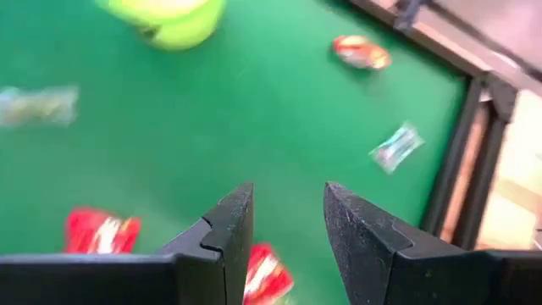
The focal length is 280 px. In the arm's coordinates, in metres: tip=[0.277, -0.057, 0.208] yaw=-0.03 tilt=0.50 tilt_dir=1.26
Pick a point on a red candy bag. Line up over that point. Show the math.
Red candy bag: pixel (102, 234)
Going straight down, the gripper lands at: (249, 188)
Gap right in the picture ≈ -0.152 m
Gap up in the picture ≈ -0.047 m
Picture right, in the arm's axes = (cos(yaw), sin(yaw)) = (cos(-0.03), sin(-0.03)) = (1.000, -0.030)
Picture up, in the arm's axes = (-sin(yaw), cos(yaw)) = (0.030, 1.000)
Move = gap right * picture right + gap up * picture up = -0.152 * (1.000, -0.030) + (-0.047) * (0.030, 1.000) = (-0.153, -0.042) m
Goal = tip + move = (0.277, -0.057) + (-0.153, -0.042) = (0.124, -0.099) m
Distance to move = sqrt((-0.153)^2 + (-0.042)^2) = 0.159 m
Already lined up (within 0.02 m)? 0.159 >= 0.02, so no
